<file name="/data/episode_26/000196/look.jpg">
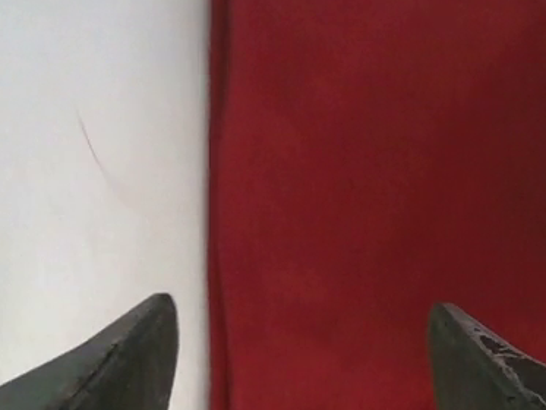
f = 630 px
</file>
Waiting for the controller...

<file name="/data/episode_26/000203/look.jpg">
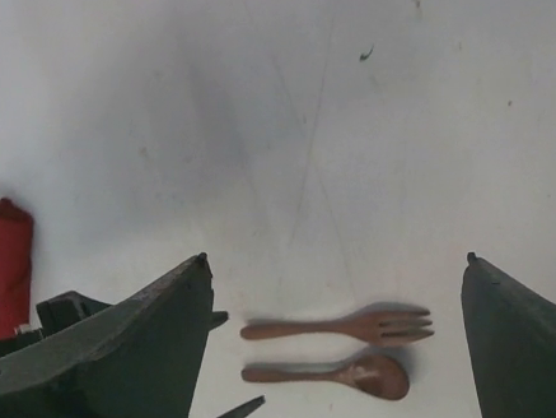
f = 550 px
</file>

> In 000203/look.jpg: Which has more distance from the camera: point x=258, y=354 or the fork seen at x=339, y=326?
Checking the fork seen at x=339, y=326 against point x=258, y=354, the farther from the camera turns out to be point x=258, y=354.
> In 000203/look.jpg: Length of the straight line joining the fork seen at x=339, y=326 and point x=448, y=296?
The vector from the fork seen at x=339, y=326 to point x=448, y=296 has a length of 8.7 cm.
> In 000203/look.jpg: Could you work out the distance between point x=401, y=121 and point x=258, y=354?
Point x=401, y=121 and point x=258, y=354 sit about 22.7 cm from each other.
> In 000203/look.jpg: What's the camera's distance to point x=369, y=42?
Seen from the camera, point x=369, y=42 lies at a depth of 34.2 cm.
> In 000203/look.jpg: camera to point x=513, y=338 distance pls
The distance between the lens and point x=513, y=338 is 10.0 cm.
